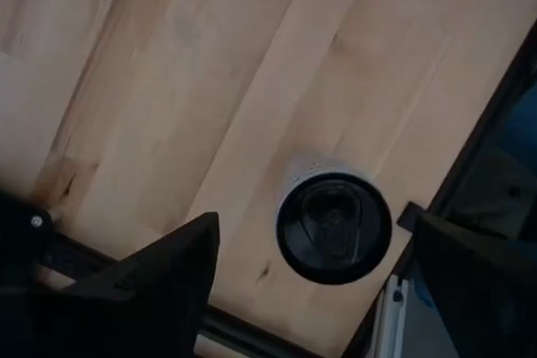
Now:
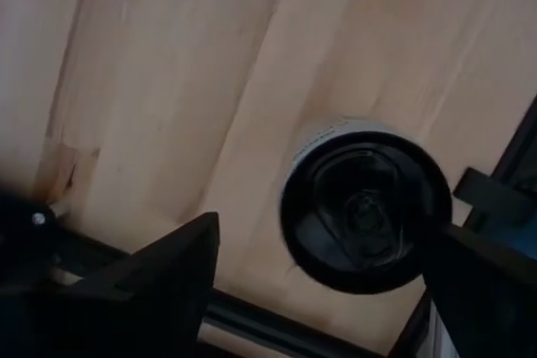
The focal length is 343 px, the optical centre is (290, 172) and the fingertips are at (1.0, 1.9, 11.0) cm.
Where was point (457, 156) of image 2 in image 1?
[401, 192]
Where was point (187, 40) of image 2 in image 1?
[186, 79]
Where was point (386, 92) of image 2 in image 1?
[347, 134]
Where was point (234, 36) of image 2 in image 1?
[227, 77]
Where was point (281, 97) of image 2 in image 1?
[262, 130]
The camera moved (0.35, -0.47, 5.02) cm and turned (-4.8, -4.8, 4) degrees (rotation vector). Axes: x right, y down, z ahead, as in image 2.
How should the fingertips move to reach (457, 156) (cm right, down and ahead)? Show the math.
Match in image 1: (401, 192)
Lens distortion: small
Without the rotation = (401, 192) rotated by (4.8, 4.8, -4) degrees = (434, 154)
Disparity in x = 434 − 457 = -23 px
Pixels from centre = 434 − 290 = 144 px
Depth = (focal length × move right − pixels from centre × move ahead) ÷ disparity = (343 × 0.35 − 144 × 5.02) ÷ (-23) = (120.05 − 722.88) ÷ (-23) = -602.83 ÷ (-23) = 26.2 cm
Right of the camera = (x − centre x) × depth ÷ focal length = (457 − 290) × 26.2 ÷ 343 = 12.8 cm
Down from the camera = (y − centre y) × depth ÷ focal length = (156 − 172) × 26.2 ÷ 343 = -1.2 cm
Offset = (right, down, depth) − fingertips = (12.8, -1.2, 26.2) − (1.0, 1.9, 11.0) = (11.8, -3.1, 15.2) cm
If I closed now, would that point be between the fingertips? no
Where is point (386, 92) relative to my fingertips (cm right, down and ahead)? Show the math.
Match in image 1: (347, 134)
Lens distortion: small
Without the rotation = (347, 134) rotated by (4.8, 4.8, -4) degrees = (374, 99)
Disparity in x = 374 − 386 = -12 px
Pixels from centre = 374 − 290 = 84 px
Depth = (focal length × move right − pixels from centre × move ahead) ÷ disparity = (343 × 0.35 − 84 × 5.02) ÷ (-12) = (120.05 − 421.68) ÷ (-12) = -301.63 ÷ (-12) = 25.1 cm
Right of the camera = (x − centre x) × depth ÷ focal length = (386 − 290) × 25.1 ÷ 343 = 7.0 cm
Down from the camera = (y − centre y) × depth ÷ focal length = (92 − 172) × 25.1 ÷ 343 = -5.9 cm
Offset = (right, down, depth) − fingertips = (7.0, -5.9, 25.1) − (1.0, 1.9, 11.0) = (6.0, -7.8, 14.1) cm
If I closed now, would that point be between the fingertips? no
